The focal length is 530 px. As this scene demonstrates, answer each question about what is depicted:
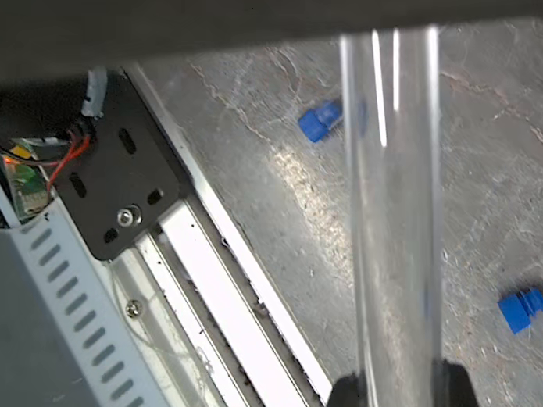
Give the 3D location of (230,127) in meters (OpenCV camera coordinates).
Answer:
(-0.021, -0.042, 0.312)

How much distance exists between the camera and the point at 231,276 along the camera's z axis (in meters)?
0.32

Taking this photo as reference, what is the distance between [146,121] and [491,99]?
0.649 feet

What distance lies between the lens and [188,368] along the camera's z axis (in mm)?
331

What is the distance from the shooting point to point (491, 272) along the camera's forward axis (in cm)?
25.6

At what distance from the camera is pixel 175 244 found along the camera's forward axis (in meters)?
0.33

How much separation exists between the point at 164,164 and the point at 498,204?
0.19 meters

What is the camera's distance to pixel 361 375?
0.10 metres

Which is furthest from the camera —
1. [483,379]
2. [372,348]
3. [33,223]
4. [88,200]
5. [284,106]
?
[33,223]

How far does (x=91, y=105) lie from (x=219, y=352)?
15.2 cm

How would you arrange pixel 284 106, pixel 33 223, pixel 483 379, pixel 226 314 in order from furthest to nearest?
1. pixel 33 223
2. pixel 226 314
3. pixel 284 106
4. pixel 483 379

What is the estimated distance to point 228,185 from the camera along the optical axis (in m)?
0.32

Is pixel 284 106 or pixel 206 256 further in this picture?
pixel 206 256

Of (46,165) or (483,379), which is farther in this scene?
(46,165)

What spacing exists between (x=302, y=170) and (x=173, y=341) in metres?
0.12

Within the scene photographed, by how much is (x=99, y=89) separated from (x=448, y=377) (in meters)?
0.29

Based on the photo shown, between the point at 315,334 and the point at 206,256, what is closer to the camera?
the point at 315,334

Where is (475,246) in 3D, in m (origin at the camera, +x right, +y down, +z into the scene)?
(0.104, 0.021, 0.259)

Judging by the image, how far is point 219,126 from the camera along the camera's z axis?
315 millimetres

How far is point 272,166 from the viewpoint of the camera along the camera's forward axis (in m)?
0.30

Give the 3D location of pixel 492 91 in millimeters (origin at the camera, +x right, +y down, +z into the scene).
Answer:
(113, -53, 248)

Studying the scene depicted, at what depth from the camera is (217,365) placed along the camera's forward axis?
0.33m

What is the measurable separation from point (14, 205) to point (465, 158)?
28.3 centimetres
